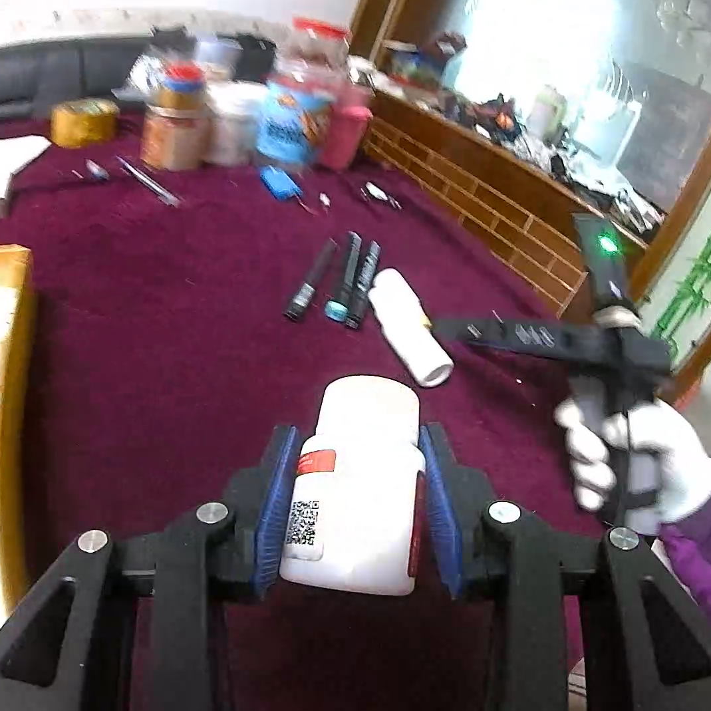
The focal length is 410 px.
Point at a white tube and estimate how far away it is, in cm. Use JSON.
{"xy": [411, 336], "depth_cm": 31.8}
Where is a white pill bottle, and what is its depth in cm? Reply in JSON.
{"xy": [358, 485], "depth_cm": 9.4}
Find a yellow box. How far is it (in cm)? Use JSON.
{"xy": [12, 319], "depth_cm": 17.5}
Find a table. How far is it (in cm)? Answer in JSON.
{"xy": [165, 319], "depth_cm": 27.4}
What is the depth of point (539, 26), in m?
0.97
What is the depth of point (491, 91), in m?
1.18
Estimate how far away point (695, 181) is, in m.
0.67
